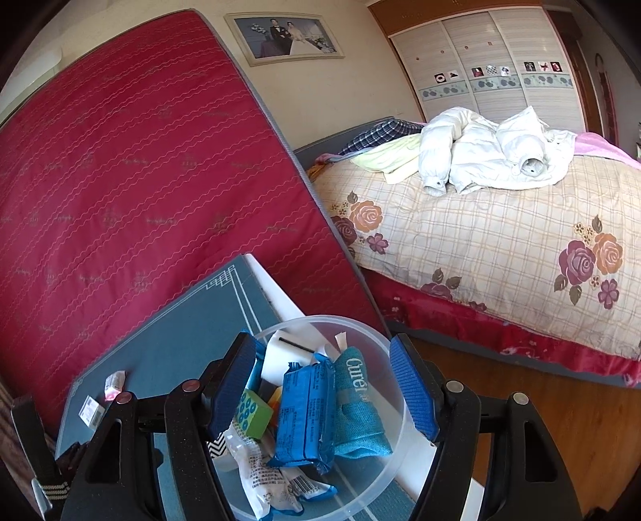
- When you look at this photo, can you tell me which of the two, point 142,300 or point 201,326, is positioned farther away from the camera that took it?
= point 142,300
- I need to know: is point 402,203 nearer the camera than point 256,476 is? Yes or no?
= No
- Camera distance of point 443,343 in cm? Leave out the unit.
= 86.4
- Give me the depth of point 279,395. Report lengths in cm. Leave out the unit.
= 19.4
- Let me know the depth of point 488,138. Report lengths in cm. Leave out the unit.
= 67.0
- Calculate the distance from point 402,203 to point 279,395. Report lengths in cm. Leave out the unit.
= 82.1
